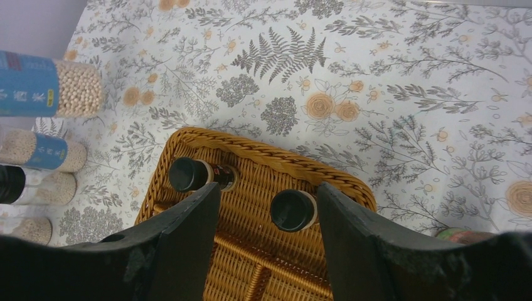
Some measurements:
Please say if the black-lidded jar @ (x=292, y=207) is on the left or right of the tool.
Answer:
Right
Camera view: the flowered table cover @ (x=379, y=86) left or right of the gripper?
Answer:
Right
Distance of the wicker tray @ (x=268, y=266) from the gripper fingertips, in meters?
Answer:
0.194 meters
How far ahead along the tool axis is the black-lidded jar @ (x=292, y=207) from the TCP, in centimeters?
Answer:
4.5 centimeters
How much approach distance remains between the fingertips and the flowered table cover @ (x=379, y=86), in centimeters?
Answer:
22.8 centimeters
